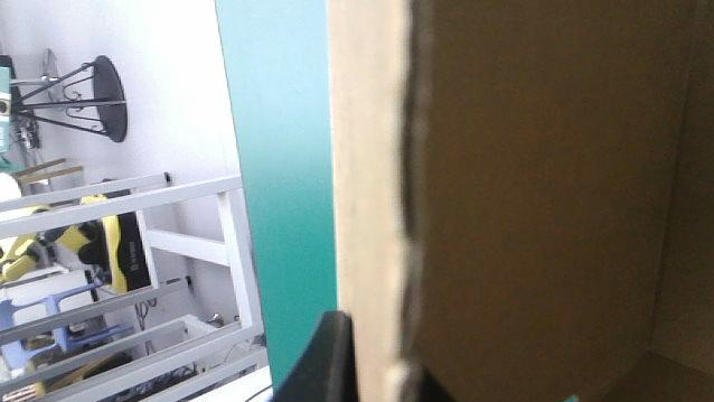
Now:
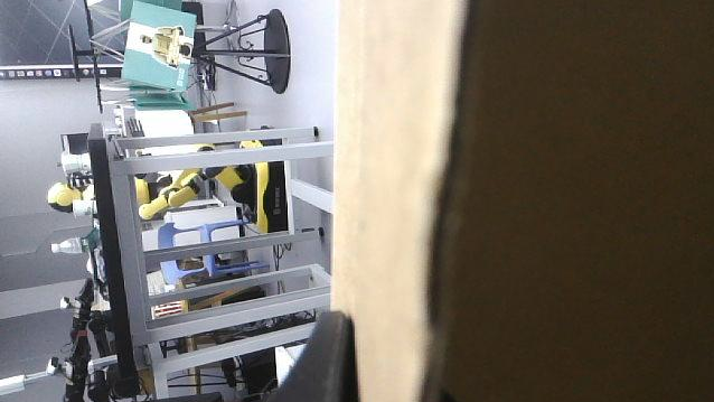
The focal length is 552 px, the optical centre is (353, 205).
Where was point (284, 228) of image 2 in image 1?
[146, 284]
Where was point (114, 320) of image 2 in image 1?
out of view
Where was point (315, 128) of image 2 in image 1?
[165, 173]
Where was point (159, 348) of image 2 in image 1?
out of view
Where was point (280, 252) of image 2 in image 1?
[144, 310]
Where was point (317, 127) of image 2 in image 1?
[168, 172]
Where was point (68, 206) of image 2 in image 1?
out of view
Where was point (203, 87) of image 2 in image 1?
[25, 146]
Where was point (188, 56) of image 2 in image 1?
[6, 113]
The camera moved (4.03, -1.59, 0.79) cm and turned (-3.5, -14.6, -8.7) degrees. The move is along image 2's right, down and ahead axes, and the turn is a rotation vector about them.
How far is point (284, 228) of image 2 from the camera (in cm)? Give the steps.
In image 1: (146, 284)
Lens distortion: small
With the camera's turn undone = (146, 284) rotated by (3.5, 14.6, 8.7) degrees = (289, 226)
Shift in x = 289 − 284 = 5 px, too small to triangulate
Depth ≈ 371.7 cm
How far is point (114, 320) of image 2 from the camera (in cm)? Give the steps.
In image 1: out of view, so can't triangulate
Depth ≈ 197.5 cm
